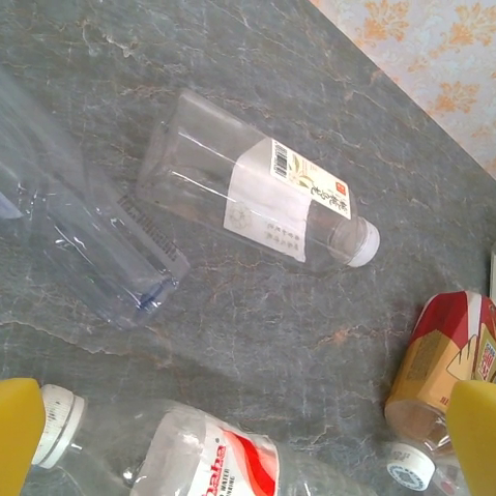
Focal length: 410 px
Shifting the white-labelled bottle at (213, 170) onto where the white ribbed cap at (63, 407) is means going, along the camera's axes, 6.0 centimetres to the left, 11.6 centimetres down and 7.3 centimetres back.
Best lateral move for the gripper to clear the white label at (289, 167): left.
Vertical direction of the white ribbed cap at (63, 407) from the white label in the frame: down
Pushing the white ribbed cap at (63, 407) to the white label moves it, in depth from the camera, farther
